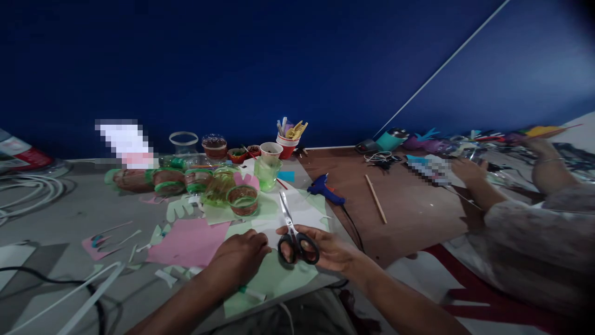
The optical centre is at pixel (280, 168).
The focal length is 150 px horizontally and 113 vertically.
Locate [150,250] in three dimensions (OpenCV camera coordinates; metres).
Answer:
(-0.244, 0.205, 0.277)

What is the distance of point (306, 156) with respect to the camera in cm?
57.2

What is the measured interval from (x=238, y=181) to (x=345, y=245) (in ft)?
0.788

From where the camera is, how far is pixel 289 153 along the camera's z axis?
0.533m

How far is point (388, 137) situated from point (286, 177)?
51.1 cm

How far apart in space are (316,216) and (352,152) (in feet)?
1.433

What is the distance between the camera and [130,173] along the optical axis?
0.334 meters

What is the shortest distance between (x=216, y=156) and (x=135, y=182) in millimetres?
196

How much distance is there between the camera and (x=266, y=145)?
0.499 m

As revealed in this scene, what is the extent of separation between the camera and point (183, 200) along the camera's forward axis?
1.196 feet

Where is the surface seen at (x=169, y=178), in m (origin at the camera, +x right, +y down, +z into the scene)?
(-0.270, 0.036, 0.358)

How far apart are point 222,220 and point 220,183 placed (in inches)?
4.28

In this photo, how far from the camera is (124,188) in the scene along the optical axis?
334 mm

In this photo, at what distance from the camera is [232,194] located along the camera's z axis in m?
0.325

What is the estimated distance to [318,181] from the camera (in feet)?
1.492

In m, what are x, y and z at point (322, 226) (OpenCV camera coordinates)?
(0.098, 0.185, 0.353)

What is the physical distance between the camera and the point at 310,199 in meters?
0.415

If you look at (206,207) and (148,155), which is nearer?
(206,207)

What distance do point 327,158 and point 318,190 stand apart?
0.228 m
